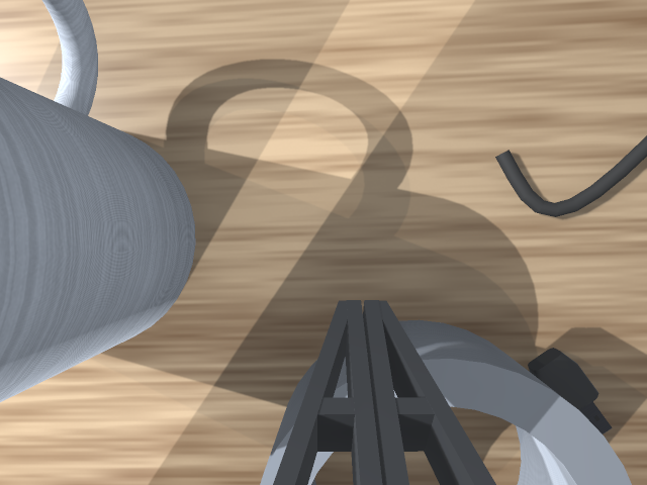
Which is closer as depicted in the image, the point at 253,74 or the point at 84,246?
the point at 84,246

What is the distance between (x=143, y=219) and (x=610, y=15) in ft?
0.556

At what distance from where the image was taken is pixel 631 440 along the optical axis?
0.155 meters

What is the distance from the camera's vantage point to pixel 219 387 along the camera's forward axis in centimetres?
16.3

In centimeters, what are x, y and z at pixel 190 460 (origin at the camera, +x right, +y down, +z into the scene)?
(-5.0, 8.2, 16.5)

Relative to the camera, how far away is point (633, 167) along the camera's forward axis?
14.9 cm

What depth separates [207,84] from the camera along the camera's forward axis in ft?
0.527

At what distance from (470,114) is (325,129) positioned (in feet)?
0.171

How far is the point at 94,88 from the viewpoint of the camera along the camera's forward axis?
0.140 m

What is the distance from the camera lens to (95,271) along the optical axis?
0.325 feet

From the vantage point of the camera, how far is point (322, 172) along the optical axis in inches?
6.26

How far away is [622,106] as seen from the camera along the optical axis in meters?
0.153

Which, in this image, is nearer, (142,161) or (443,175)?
(142,161)

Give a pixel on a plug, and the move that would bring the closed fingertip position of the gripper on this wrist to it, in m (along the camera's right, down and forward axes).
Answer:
[569, 384], offset (0.074, 0.030, 0.047)

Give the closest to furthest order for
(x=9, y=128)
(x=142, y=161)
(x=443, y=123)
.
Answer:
(x=9, y=128)
(x=142, y=161)
(x=443, y=123)

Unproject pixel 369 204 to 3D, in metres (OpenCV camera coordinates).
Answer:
(0.017, -0.014, 0.158)

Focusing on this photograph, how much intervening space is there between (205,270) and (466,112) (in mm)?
111

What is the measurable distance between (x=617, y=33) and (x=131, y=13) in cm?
17.4
